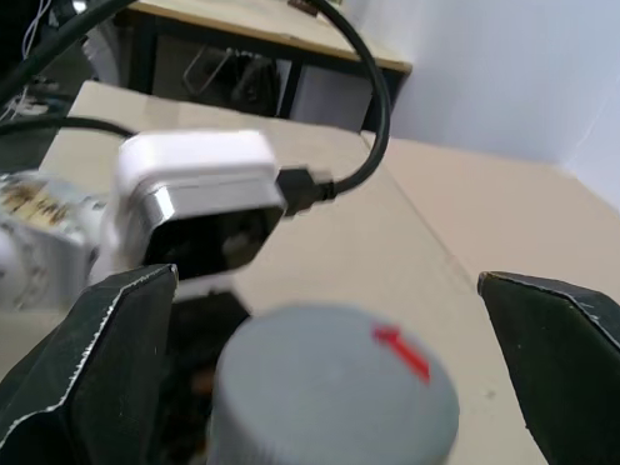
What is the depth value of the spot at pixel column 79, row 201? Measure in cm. 22.6 cm from the camera.
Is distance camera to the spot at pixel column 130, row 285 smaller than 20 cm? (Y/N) Y
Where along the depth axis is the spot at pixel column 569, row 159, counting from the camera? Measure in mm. The camera is 855 mm from the spot at pixel column 569, row 159.
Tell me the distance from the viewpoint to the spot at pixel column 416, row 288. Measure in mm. Approximately 426 mm.
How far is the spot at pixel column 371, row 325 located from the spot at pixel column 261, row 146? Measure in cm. About 6.2 cm, straight-line.
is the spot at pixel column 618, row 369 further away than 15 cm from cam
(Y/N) N
